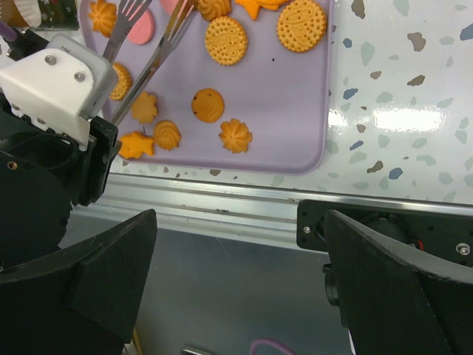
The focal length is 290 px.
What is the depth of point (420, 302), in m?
0.068
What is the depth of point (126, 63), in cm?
37.4
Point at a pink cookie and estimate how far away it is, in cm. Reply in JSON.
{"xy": [141, 29], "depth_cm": 34.4}
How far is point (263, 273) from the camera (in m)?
0.441
